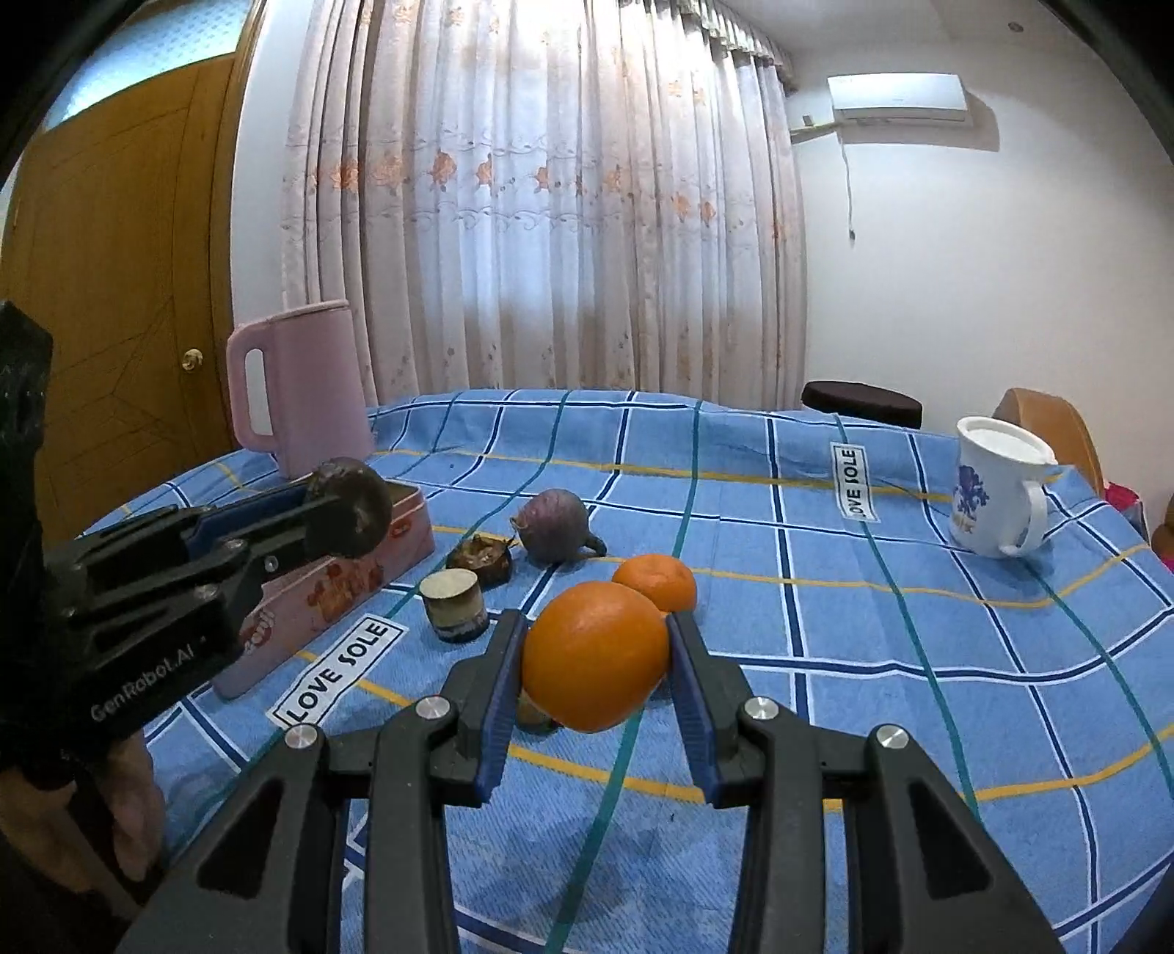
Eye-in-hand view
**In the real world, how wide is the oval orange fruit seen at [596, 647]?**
About 33 millimetres

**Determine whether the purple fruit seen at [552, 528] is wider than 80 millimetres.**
No

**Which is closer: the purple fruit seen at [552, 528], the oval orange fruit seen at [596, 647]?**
The oval orange fruit

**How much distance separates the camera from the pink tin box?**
About 217 millimetres

